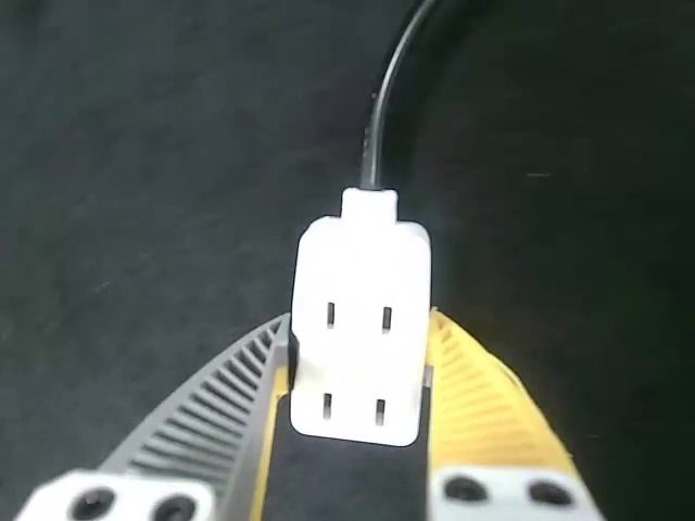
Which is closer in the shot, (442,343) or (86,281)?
(442,343)

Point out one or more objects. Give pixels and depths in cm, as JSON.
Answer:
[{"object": "outlet socket", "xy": [365, 316], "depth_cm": 9.9}]

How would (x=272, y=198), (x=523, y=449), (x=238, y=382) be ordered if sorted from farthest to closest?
(x=272, y=198), (x=238, y=382), (x=523, y=449)

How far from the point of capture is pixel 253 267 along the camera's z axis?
12.5 cm

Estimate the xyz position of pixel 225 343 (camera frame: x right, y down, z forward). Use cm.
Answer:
(-2.9, 2.3, 13.1)

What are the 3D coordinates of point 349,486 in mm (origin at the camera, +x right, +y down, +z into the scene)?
(4, 65, 139)

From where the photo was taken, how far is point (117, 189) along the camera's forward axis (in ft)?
0.404

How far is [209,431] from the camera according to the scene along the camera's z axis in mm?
88

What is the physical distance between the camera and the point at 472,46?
110 millimetres

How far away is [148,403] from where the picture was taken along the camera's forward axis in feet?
0.450

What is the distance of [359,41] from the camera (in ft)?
0.365

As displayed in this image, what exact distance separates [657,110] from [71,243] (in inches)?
5.66

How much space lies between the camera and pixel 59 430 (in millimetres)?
141

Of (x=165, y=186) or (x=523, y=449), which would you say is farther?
(x=165, y=186)

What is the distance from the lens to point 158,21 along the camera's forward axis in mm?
113

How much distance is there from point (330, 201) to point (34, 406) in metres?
0.103

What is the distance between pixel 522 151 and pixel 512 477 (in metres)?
0.072

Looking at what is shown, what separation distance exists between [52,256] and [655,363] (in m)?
0.156
